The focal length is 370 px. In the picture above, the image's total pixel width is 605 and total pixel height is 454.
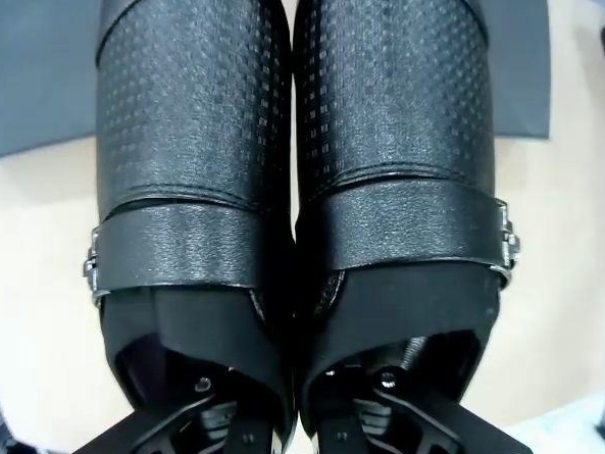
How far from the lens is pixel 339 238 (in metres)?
0.098

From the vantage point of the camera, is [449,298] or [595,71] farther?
[595,71]

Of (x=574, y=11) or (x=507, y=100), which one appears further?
(x=574, y=11)

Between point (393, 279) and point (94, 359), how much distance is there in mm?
397

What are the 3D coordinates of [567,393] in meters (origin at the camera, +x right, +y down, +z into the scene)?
(0.391, 0.244, 0.404)

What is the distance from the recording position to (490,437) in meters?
0.075

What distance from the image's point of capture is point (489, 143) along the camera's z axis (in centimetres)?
10.8

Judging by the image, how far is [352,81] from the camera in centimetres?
10.0

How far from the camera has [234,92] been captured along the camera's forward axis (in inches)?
3.85

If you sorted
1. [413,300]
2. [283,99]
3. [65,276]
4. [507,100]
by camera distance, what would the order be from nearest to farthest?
1. [413,300]
2. [283,99]
3. [507,100]
4. [65,276]

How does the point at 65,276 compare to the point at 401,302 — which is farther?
the point at 65,276

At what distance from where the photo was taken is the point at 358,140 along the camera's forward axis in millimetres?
99

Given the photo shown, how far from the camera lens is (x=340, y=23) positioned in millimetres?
100

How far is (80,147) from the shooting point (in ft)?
1.095

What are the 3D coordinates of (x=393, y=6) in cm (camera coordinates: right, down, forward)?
(2.7, -6.6, 9.5)

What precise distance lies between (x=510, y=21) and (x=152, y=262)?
1.134 ft

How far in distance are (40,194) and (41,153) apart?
4.5cm

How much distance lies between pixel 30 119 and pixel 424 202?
337 millimetres

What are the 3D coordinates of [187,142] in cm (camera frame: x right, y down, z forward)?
(-3.1, -2.2, 9.3)

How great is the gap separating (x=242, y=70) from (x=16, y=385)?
1.685 feet

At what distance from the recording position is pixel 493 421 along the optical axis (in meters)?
0.397

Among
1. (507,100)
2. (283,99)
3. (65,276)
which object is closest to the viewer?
(283,99)

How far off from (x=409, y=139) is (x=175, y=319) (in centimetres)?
7.7
